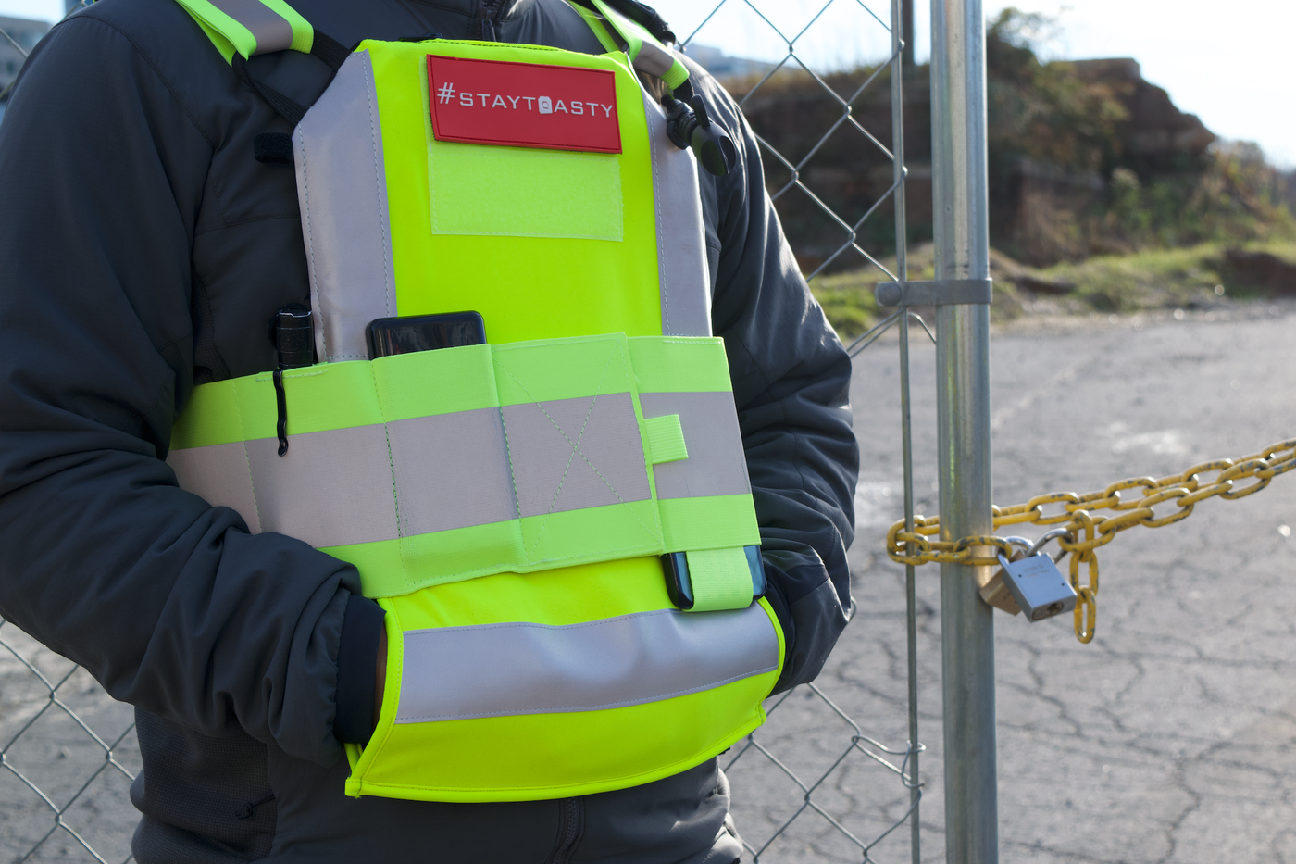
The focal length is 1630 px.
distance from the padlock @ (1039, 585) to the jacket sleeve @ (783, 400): 23 centimeters.
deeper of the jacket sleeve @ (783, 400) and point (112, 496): The jacket sleeve @ (783, 400).
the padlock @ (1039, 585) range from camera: 116 centimeters.
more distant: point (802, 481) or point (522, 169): Point (802, 481).
